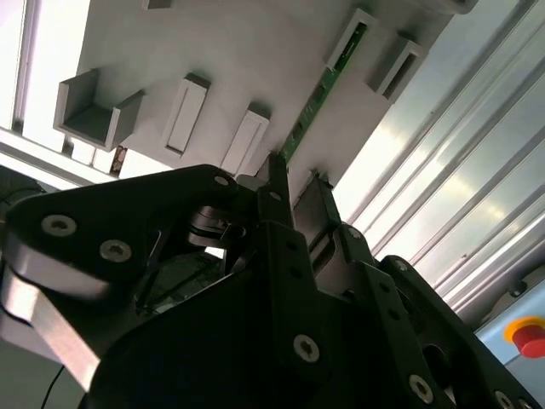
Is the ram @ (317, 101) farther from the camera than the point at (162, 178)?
Yes
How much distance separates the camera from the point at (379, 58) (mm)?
221 millimetres
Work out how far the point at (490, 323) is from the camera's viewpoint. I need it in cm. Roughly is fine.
31 centimetres
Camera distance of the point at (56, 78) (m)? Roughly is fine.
0.24 metres
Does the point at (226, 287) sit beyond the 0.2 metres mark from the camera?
No
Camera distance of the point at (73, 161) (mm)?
279 millimetres
